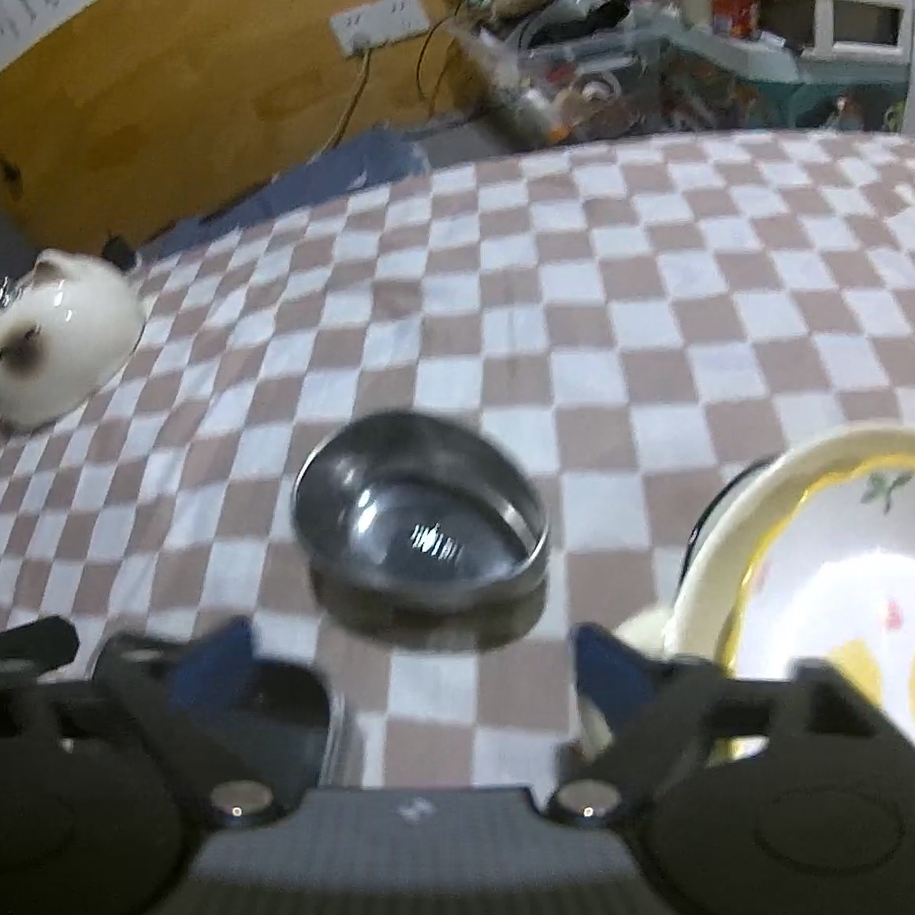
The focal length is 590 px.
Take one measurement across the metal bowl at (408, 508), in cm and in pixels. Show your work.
Real size ≈ 8.0 cm
Opposite edges: (389, 601), (462, 427)
Size in the image = sqrt((462 - 389)^2 + (601 - 427)^2) = 189 px
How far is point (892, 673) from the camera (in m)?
0.150
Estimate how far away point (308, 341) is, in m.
0.380
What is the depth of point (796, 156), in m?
0.338
